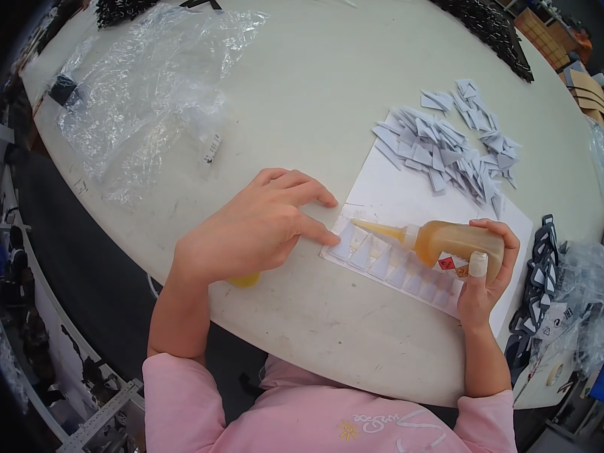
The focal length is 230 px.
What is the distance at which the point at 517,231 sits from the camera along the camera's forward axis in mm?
289

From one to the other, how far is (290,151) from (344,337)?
25.0 centimetres

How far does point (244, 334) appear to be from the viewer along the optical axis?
266 mm

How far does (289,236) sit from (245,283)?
0.349ft

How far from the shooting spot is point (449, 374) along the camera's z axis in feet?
0.88

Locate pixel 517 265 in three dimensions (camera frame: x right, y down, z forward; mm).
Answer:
(400, 75, 289)

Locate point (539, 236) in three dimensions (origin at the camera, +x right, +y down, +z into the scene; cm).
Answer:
(48.0, 2.2, 28.3)

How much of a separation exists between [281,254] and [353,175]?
144mm

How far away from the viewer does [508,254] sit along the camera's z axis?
176 millimetres

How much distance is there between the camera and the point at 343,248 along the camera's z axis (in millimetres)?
277

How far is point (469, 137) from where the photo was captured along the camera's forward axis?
0.972 ft

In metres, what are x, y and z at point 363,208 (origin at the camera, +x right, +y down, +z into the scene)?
(0.076, -0.022, 0.283)

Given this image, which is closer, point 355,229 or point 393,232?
point 393,232

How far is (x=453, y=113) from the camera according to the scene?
0.30 m

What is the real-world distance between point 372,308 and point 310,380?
18.0cm

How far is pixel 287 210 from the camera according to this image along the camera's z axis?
200 millimetres

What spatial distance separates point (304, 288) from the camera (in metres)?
0.27

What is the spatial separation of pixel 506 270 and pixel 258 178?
0.30 m

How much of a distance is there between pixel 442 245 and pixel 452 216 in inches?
4.65

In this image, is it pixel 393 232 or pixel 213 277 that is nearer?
pixel 213 277
